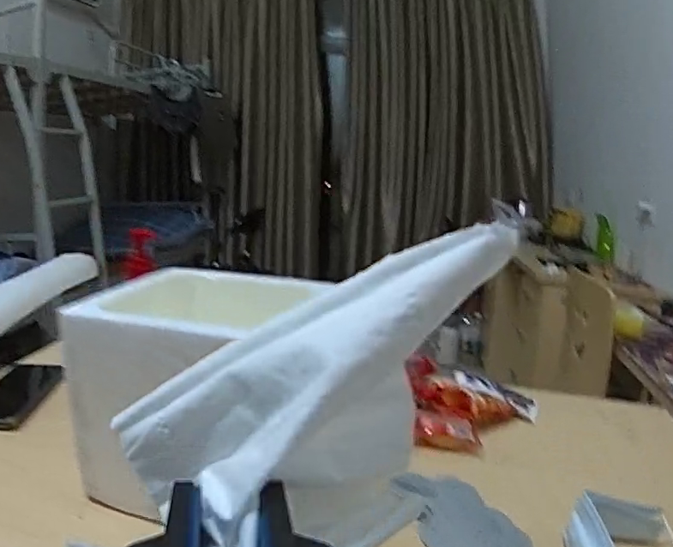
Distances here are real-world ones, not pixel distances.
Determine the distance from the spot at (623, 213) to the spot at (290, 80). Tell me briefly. Straight line: 2.50m.
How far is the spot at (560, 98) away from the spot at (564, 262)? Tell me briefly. About 1.83m, straight-line.
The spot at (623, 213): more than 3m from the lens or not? No.
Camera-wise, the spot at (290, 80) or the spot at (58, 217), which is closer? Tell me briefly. The spot at (58, 217) is closer.
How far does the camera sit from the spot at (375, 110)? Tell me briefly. Roughly 3.67m.
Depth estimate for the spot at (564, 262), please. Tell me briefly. 2.04m.
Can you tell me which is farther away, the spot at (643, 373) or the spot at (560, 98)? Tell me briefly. The farther one is the spot at (560, 98).
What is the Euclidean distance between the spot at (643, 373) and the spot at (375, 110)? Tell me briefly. They're about 3.15m apart.
